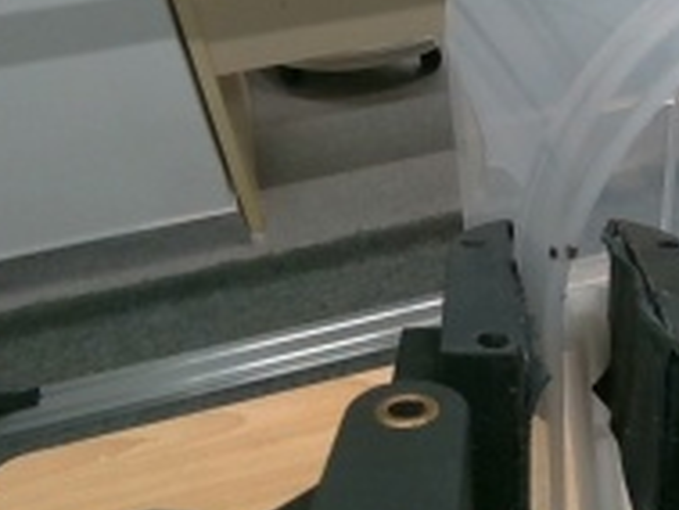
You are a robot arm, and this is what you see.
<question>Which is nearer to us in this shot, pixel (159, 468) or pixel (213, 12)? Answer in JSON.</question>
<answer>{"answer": "pixel (159, 468)"}</answer>
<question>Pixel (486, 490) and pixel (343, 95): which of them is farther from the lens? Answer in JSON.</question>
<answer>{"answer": "pixel (343, 95)"}</answer>
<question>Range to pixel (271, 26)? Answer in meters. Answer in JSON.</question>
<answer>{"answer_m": 1.27}</answer>
